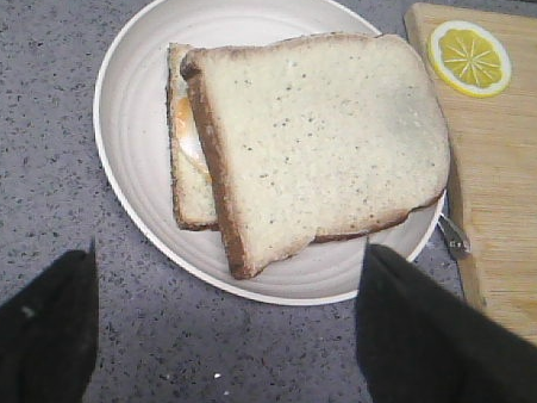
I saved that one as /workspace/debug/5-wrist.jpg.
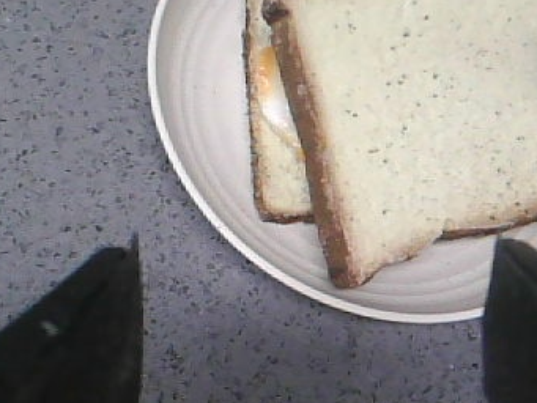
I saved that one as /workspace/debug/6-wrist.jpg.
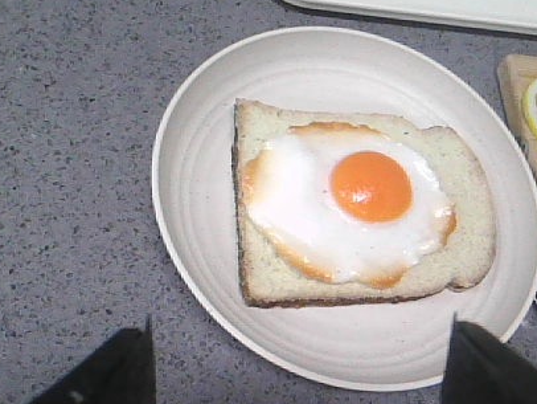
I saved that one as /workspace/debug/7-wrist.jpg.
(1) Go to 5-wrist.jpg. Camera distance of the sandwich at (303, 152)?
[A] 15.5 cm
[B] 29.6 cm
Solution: B
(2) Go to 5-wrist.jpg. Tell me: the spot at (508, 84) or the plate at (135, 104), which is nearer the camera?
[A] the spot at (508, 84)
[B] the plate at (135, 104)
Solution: B
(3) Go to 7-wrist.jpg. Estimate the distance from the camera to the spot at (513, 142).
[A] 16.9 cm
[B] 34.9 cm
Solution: B
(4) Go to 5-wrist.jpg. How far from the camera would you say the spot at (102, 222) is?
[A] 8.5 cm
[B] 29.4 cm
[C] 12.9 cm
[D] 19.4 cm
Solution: B
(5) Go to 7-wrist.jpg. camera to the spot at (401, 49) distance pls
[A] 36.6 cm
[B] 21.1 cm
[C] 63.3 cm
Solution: A
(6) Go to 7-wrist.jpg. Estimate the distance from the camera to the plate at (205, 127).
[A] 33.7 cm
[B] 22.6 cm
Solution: A
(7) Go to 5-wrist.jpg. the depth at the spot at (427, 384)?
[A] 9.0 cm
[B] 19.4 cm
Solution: A
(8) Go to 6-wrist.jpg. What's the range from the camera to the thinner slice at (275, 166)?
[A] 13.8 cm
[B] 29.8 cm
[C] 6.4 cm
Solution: B
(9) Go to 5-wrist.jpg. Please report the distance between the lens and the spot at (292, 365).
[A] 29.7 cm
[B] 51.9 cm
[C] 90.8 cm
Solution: A
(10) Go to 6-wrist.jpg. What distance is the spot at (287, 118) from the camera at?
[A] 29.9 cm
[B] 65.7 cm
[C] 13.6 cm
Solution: A
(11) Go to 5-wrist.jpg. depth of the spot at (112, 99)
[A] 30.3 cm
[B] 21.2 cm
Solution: A
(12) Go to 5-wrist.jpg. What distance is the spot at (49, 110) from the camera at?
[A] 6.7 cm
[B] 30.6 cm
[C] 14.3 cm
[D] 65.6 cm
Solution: B
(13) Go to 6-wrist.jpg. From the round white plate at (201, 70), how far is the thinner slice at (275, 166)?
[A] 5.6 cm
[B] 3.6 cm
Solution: A
